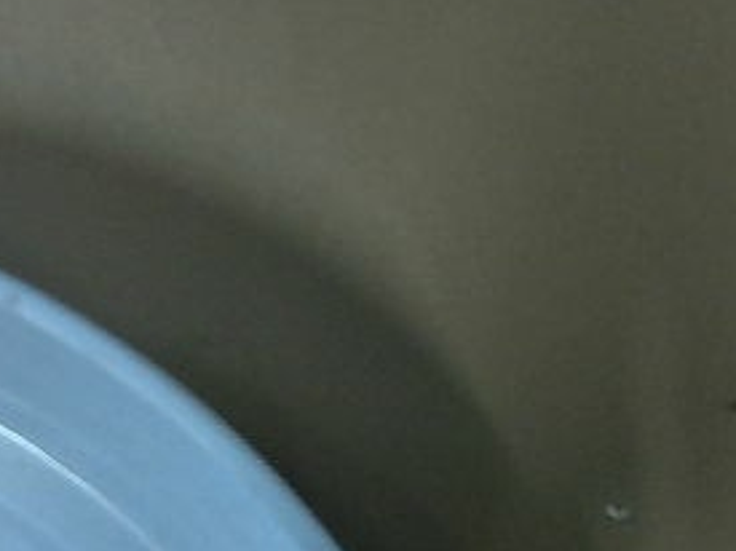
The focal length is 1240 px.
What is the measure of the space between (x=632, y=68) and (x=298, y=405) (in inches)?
2.28

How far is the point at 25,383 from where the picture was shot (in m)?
0.154

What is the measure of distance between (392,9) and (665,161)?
0.036 m

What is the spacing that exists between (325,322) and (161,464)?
27 mm

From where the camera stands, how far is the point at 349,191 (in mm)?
151

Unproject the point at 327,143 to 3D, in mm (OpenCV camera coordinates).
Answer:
(-5, -16, 150)

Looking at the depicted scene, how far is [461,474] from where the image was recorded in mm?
158

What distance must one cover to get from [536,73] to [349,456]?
53 millimetres

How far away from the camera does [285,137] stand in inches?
5.93

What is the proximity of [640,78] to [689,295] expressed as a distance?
0.026 metres

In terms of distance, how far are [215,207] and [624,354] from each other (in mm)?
54

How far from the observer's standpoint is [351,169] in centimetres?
15.1

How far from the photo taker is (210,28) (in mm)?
149

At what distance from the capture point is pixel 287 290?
0.509 ft

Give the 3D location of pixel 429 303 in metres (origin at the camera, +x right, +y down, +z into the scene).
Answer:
(0.008, 0.004, 0.153)

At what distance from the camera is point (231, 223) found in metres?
0.154

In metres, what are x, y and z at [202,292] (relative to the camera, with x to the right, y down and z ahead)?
(-0.021, 0.002, 0.157)

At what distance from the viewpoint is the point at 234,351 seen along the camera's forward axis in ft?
0.518
